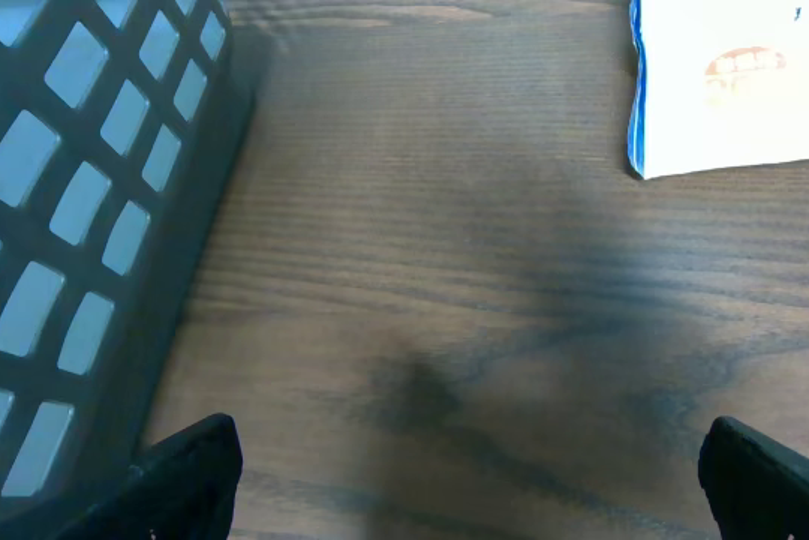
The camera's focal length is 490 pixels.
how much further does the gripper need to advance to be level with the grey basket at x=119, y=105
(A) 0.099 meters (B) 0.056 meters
(A) 0.099 meters

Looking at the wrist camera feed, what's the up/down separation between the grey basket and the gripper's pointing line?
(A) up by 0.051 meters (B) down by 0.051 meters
(A) up by 0.051 meters

